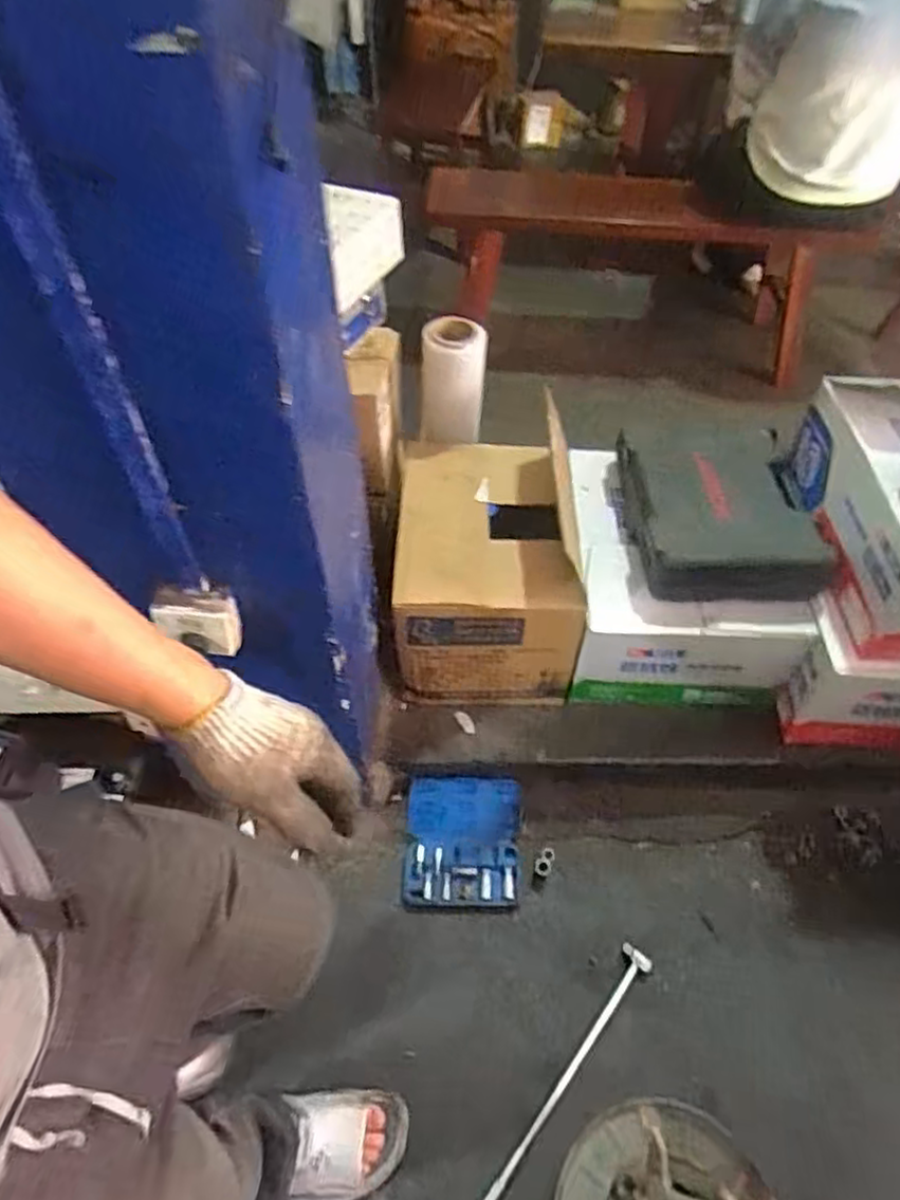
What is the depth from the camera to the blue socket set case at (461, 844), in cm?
136.0
